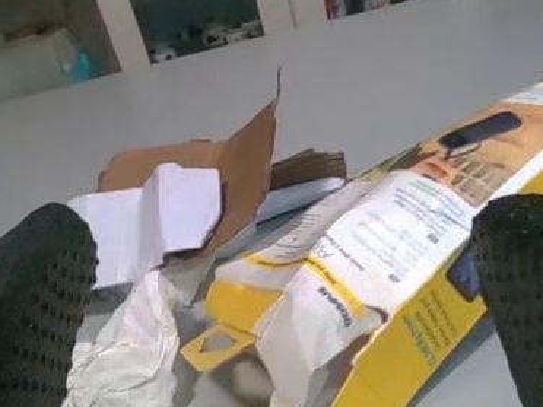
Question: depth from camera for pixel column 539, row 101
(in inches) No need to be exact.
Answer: 9

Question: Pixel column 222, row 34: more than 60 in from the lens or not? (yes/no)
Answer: no

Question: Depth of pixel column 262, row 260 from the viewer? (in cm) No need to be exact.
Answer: 24

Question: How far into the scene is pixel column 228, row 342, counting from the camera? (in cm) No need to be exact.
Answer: 25

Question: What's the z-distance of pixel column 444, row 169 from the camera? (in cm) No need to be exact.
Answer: 23

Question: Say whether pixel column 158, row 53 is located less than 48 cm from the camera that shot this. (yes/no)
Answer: no

